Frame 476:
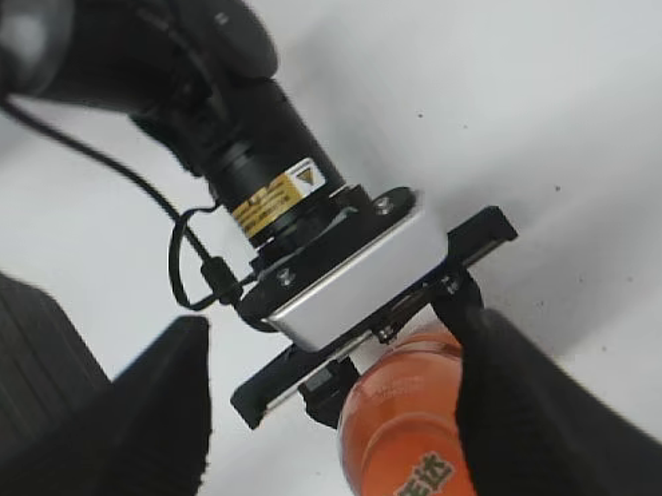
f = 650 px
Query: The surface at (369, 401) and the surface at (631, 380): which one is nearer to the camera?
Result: The surface at (369, 401)
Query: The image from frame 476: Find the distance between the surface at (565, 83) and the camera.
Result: 0.405 m
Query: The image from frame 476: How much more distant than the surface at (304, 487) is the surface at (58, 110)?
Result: 0.069 m
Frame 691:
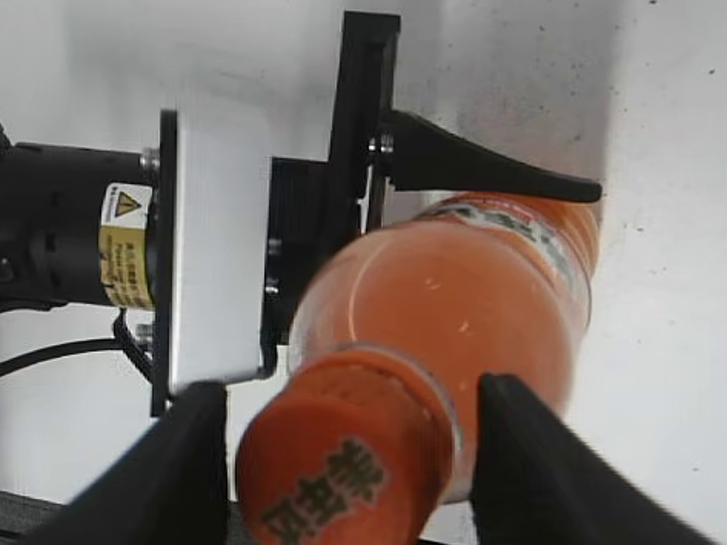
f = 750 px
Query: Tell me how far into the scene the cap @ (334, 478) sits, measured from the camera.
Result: 0.103 m
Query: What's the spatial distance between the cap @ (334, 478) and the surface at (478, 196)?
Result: 0.167 m
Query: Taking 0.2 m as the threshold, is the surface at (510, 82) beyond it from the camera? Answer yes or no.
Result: Yes
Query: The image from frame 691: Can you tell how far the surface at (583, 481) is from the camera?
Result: 0.086 m
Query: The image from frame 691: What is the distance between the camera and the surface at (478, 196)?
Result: 0.255 m
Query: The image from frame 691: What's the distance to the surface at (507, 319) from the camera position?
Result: 0.138 m
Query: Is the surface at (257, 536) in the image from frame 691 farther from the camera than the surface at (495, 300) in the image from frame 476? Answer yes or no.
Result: No
